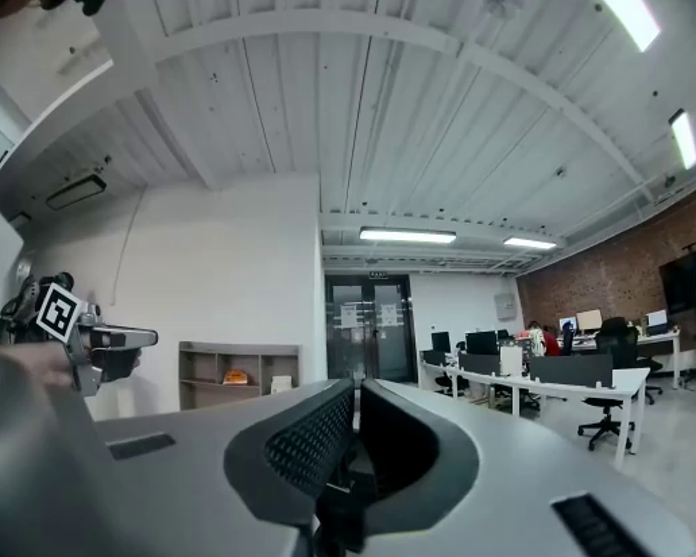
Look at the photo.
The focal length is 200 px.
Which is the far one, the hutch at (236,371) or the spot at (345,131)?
The spot at (345,131).

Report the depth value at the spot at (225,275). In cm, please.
Around 149.3 cm.

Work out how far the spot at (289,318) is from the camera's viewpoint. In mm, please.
Around 1441 mm.

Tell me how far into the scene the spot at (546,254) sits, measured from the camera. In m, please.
Around 3.327 m.

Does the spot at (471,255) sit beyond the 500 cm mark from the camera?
No.

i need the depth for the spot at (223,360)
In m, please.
Around 1.265 m.

